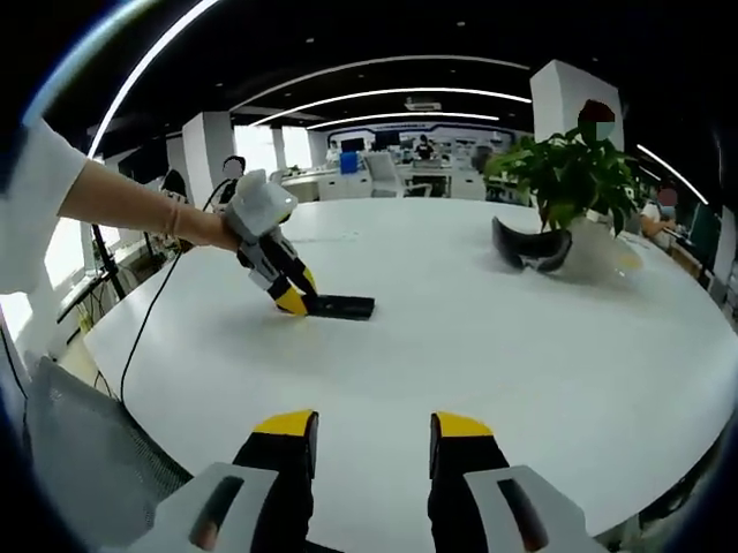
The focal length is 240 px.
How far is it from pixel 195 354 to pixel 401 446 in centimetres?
30.5

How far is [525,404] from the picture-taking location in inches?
7.27

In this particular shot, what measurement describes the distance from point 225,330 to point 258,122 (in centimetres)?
527.4

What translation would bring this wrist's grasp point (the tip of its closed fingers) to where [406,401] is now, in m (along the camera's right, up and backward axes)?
(0.023, -0.046, -0.086)

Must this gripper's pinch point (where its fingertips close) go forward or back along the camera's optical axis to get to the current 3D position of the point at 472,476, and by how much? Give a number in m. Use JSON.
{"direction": "back", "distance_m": 0.073}

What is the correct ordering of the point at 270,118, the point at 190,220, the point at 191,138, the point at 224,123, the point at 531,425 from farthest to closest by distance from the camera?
the point at 270,118 > the point at 224,123 > the point at 191,138 > the point at 190,220 > the point at 531,425

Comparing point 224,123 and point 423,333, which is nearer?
point 423,333

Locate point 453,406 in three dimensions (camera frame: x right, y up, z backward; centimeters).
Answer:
(7.8, -10.5, -20.2)

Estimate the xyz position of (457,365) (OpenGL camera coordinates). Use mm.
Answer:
(94, -77, -243)

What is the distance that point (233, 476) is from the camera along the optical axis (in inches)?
2.00

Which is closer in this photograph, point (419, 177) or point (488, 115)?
point (419, 177)

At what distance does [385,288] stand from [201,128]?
3857 millimetres

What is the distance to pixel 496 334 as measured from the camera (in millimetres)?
273

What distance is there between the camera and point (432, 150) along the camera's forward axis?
4.342 meters

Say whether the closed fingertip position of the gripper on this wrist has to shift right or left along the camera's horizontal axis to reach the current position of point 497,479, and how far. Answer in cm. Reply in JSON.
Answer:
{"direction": "right", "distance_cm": 2.7}

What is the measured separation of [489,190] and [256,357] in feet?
9.462

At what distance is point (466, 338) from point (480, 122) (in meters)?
6.020

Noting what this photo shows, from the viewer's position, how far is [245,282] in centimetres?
45.5

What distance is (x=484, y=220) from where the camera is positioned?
27.08 inches

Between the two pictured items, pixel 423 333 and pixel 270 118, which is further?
pixel 270 118

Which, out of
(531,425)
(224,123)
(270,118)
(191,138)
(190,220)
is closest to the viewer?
(531,425)

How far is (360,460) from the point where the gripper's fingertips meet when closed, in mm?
91

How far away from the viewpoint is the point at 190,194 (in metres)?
2.713

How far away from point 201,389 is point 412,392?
24.8 cm

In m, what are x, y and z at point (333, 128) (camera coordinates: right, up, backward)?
(-0.881, 4.037, -4.846)

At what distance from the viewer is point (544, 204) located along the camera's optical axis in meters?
0.376

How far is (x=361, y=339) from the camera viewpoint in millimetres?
294
